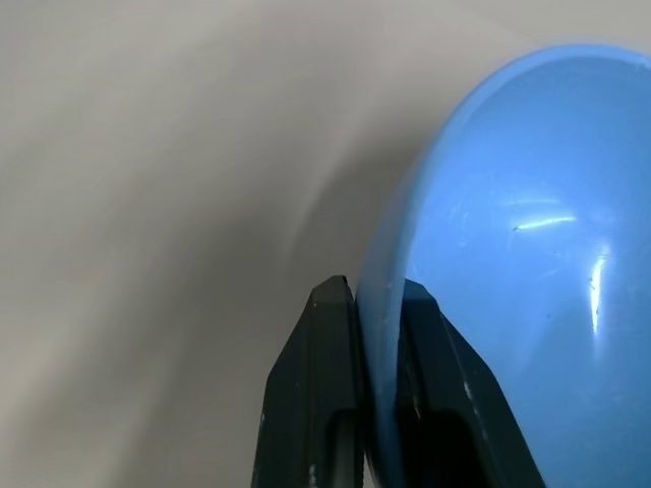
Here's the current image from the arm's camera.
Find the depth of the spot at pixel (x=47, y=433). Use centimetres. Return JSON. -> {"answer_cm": 10.1}
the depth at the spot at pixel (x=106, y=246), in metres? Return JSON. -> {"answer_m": 0.123}
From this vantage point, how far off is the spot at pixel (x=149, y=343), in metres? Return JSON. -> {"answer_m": 0.115}
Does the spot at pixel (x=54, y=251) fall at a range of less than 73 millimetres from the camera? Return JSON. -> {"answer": false}
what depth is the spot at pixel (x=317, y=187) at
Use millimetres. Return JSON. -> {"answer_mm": 151}
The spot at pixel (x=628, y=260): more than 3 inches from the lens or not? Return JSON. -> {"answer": true}
